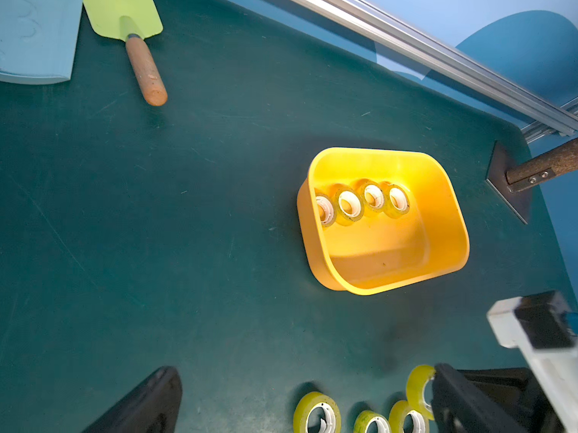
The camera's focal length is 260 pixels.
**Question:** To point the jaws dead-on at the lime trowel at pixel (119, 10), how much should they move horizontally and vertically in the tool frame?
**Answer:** Left by 8.4 inches; up by 6.1 inches

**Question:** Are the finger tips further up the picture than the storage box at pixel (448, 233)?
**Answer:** No

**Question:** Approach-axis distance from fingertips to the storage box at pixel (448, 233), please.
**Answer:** 10.5 inches

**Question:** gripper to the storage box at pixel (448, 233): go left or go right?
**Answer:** Right

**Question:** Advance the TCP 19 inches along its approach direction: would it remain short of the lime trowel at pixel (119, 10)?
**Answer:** No

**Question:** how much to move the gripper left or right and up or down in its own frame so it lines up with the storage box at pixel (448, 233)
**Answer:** Right by 8.3 inches; down by 4.0 inches

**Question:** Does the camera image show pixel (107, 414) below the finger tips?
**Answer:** Yes

